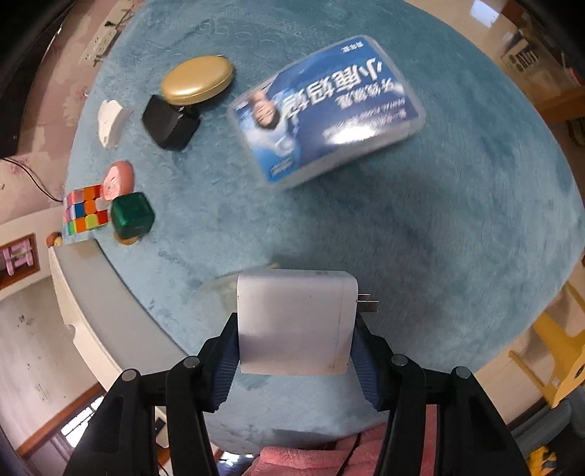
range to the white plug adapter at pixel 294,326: 9.7 cm
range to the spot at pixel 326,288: 9.7 cm
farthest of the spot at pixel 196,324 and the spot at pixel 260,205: The spot at pixel 196,324
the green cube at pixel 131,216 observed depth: 15.8 cm
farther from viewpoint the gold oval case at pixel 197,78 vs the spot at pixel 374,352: The gold oval case at pixel 197,78
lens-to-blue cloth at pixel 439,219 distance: 11.2 cm
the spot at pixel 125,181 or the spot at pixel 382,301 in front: The spot at pixel 382,301
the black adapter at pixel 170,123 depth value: 12.8 cm
